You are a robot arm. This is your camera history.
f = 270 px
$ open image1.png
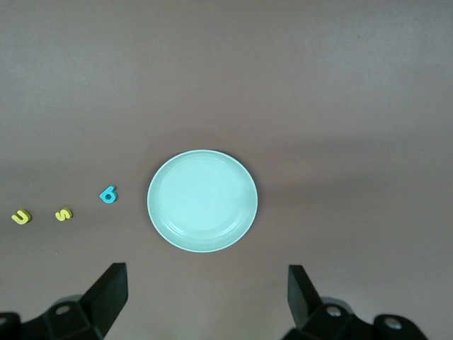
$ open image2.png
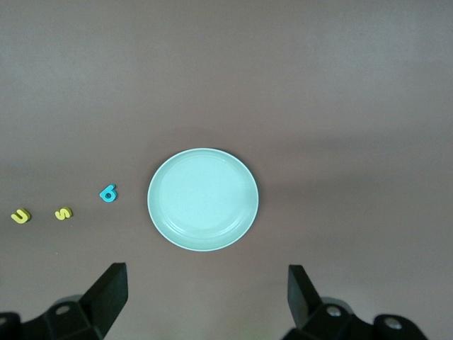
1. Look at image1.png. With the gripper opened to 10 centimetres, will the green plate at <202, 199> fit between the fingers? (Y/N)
N
